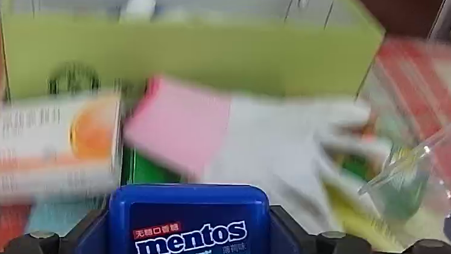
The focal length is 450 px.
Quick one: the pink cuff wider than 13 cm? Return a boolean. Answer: False
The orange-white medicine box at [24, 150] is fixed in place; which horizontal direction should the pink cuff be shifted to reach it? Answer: left
